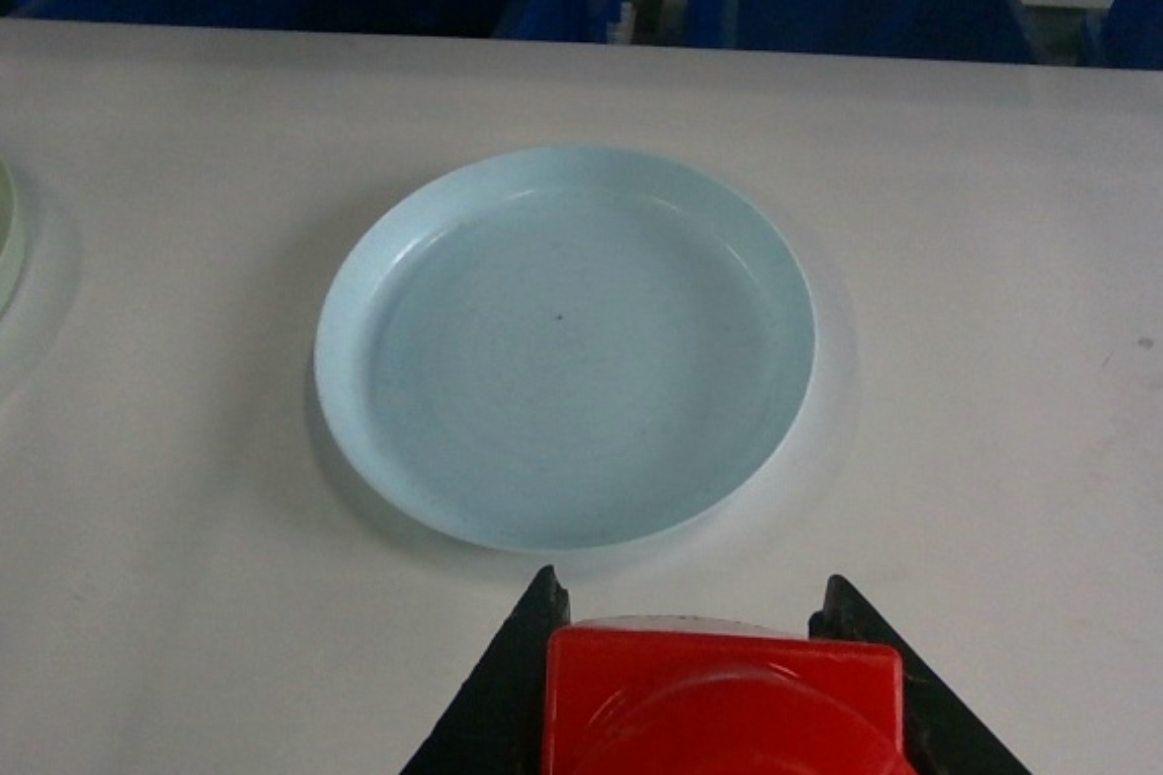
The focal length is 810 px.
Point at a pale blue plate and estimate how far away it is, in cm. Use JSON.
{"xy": [567, 340], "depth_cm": 31.1}
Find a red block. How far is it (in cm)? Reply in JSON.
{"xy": [735, 751], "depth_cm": 6.3}
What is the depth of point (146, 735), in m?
0.242
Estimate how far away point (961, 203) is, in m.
0.353
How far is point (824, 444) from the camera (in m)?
0.289
